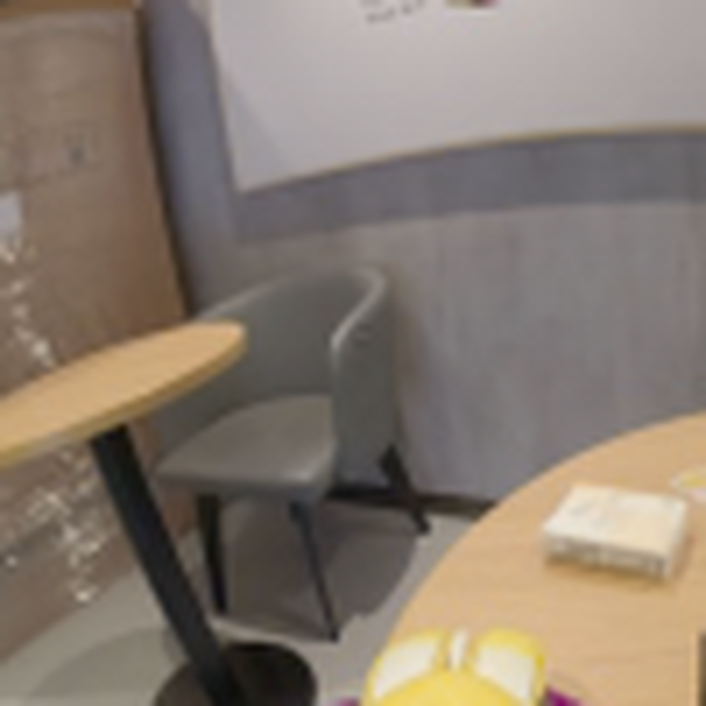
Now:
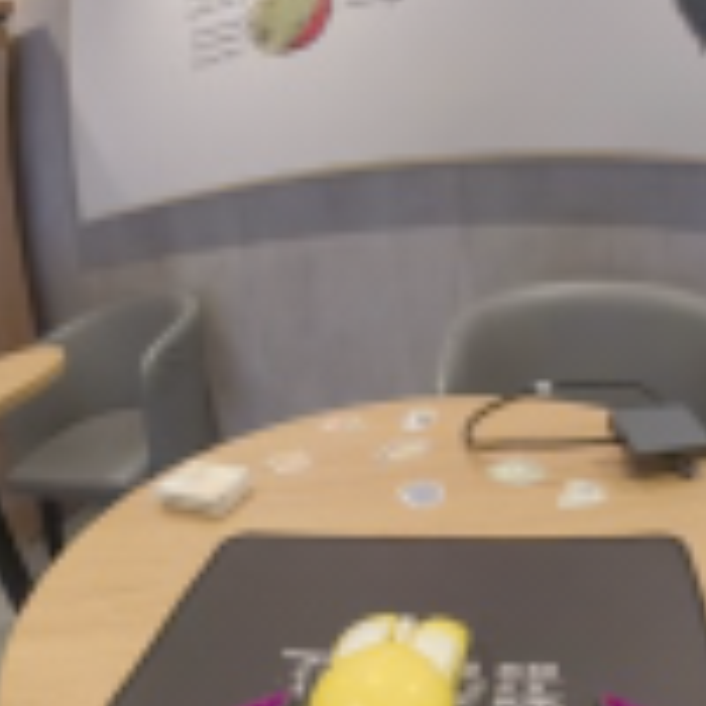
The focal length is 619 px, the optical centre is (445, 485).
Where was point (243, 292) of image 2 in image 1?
[436, 270]
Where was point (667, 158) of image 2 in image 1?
out of view
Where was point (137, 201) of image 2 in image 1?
[307, 168]
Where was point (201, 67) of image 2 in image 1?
[376, 21]
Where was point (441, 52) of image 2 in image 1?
[657, 12]
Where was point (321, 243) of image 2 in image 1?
[529, 216]
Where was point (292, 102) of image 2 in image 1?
[491, 59]
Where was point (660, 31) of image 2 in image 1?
out of view
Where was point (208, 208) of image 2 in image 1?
[392, 175]
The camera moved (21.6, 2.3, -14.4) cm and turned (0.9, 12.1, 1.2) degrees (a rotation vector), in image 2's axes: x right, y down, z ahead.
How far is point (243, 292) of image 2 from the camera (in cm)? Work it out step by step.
Same point in image 1: (436, 270)
Lens distortion: too large to triangulate
Estimated depth ~ 161.0 cm
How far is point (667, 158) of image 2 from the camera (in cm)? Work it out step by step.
Same point in image 1: out of view, so can't triangulate
Estimated depth ~ 114.8 cm
